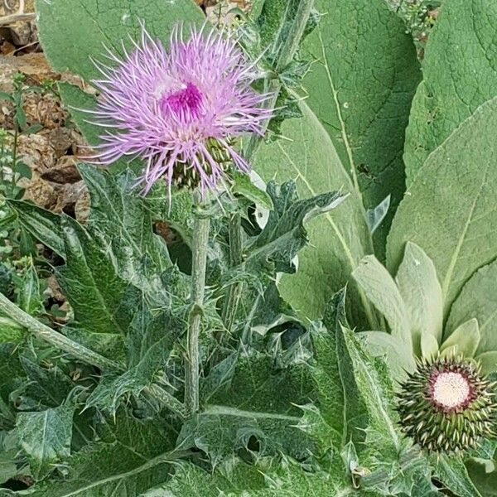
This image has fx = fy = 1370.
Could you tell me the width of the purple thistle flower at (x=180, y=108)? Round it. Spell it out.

Six centimetres.

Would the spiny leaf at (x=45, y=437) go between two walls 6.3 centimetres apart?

Yes.

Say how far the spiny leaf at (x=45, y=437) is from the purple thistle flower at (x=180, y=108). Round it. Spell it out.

Fourteen centimetres.

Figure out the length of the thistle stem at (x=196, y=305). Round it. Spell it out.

Eight centimetres.

